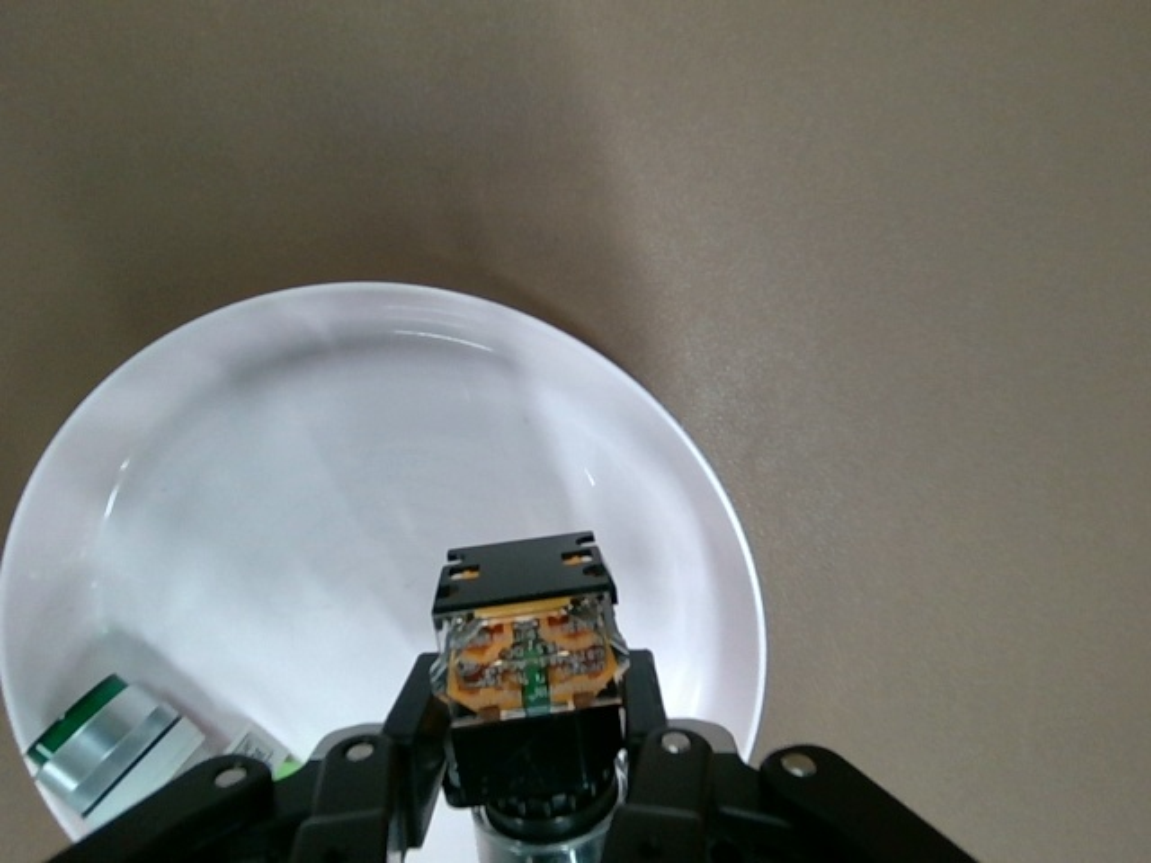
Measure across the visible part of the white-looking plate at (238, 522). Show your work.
Real span ≈ 16.8 cm
Edges: (15, 519), (736, 519)
Span in pixels = 736 − 15 = 721 px
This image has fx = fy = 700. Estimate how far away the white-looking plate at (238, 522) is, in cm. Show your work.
Depth = focal length × real span / span in pixels = 700 × 16.8 / 721 = 16.3 cm
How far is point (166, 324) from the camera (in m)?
0.17
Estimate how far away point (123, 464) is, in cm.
16.9
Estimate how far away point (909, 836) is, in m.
0.09
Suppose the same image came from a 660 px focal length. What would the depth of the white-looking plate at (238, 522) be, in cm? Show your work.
Depth = focal length × real span / span in pixels = 660 × 16.8 / 721 = 15.4 cm
